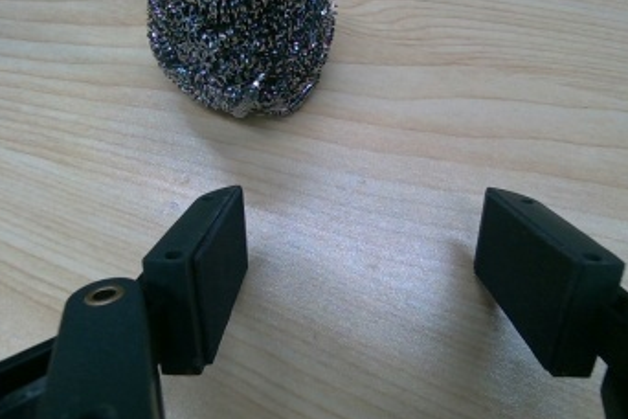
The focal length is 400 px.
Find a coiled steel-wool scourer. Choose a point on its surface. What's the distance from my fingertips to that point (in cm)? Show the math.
Where the fingertips would meet: at (361, 225), depth ≈ 11.2 cm
Coiled steel-wool scourer: at (239, 33), depth ≈ 10.0 cm
Ahead = object depth − fingertip depth = 10.0 − 11.2 = -1.2 cm
Right of the fingertips ≈ -3.2 cm
Down from the fingertips ≈ -4.9 cm
Distance = √(ahead² + right² + down²) = √((-1.2)² + (-3.2)² + (-4.9)²) = 6.0 cm
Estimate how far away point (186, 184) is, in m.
0.121
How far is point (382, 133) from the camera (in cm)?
13.0
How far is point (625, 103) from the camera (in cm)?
13.9
